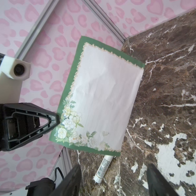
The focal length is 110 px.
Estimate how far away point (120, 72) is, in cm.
19.6
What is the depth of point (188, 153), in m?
0.21
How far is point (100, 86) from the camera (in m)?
0.19
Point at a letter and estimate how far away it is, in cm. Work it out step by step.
Pixel: (103, 101)
Edges: (83, 150), (112, 47)
Size in the image = √((112 − 83)² + (150 − 47)²) = 107 px
Physical size ≈ 16.9 cm
Depth = focal length × physical size ÷ size in the image = 110 × 16.9 ÷ 107 = 17.4 cm
